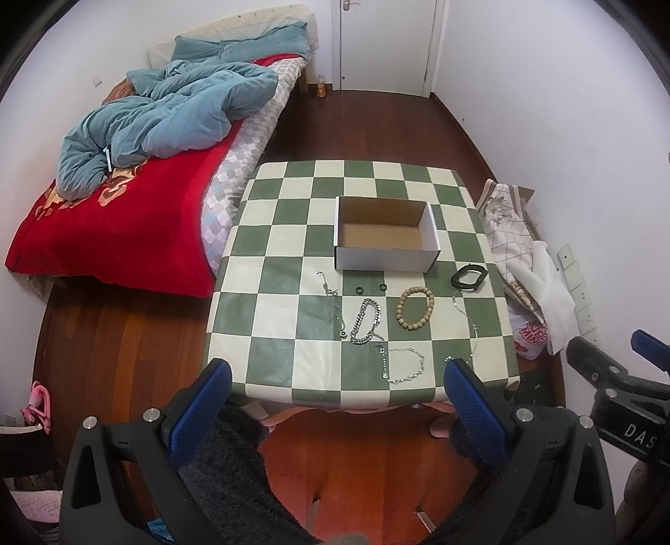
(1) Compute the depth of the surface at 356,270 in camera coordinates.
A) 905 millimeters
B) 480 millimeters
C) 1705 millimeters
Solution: B
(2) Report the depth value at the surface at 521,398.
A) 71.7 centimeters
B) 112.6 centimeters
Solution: A
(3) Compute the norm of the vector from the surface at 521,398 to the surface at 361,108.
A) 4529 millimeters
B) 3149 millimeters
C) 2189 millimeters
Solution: C
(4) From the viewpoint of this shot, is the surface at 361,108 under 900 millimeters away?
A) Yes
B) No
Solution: B
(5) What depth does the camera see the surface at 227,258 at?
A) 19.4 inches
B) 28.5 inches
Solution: A
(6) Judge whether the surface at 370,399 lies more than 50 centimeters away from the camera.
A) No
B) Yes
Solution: A
